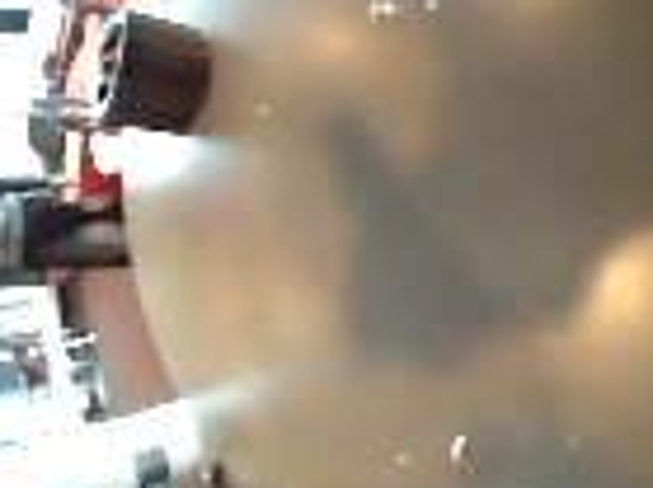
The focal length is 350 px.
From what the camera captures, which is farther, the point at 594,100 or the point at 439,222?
the point at 439,222

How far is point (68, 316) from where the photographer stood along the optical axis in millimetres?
4486

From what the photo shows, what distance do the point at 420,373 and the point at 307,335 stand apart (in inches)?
3.43

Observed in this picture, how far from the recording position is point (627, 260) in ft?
0.375

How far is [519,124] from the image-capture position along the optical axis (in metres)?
0.142

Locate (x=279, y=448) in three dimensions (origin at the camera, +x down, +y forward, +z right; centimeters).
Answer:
(17.4, 27.3, -4.1)

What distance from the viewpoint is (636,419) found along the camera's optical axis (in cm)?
10.8

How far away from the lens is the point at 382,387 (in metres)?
0.199

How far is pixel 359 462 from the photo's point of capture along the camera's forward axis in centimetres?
21.4

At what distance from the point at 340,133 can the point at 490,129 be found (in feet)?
0.302

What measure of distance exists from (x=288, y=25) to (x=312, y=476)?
349 millimetres

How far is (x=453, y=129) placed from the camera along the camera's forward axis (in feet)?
0.537

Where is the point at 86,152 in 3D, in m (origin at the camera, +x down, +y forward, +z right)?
(-0.666, 2.188, -1.711)

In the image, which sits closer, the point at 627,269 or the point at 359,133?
the point at 627,269

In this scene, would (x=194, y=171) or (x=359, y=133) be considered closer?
(x=359, y=133)

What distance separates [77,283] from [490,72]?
5.307 metres

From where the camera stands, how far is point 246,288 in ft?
0.942

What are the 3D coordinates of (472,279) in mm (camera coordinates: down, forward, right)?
(17, 161, 70)

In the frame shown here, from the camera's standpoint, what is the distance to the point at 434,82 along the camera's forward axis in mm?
168

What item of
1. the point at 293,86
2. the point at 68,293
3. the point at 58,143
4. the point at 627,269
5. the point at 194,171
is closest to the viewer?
the point at 627,269

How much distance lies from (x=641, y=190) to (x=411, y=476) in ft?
0.641

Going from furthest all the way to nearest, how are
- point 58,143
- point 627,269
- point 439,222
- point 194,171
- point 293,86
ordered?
1. point 58,143
2. point 194,171
3. point 293,86
4. point 439,222
5. point 627,269

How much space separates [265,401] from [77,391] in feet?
16.802
